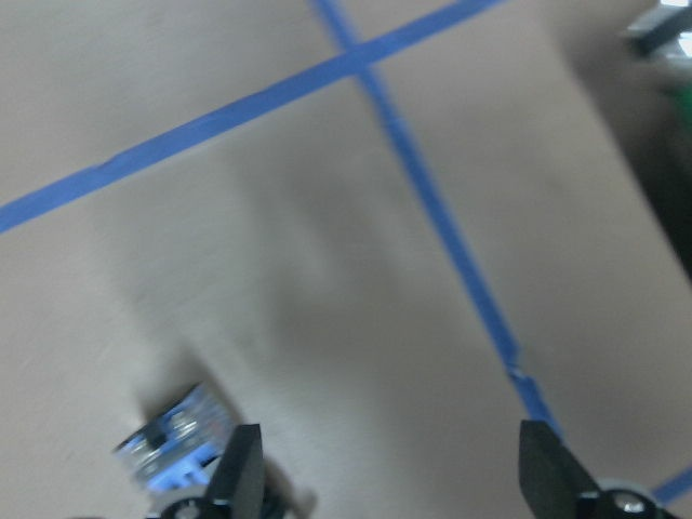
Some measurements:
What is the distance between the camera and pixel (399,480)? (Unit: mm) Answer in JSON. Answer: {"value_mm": 219}
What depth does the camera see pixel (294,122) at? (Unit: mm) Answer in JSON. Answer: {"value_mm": 220}
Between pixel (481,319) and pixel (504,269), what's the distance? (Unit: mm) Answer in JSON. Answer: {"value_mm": 25}
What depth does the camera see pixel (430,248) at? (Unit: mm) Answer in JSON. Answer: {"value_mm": 225}
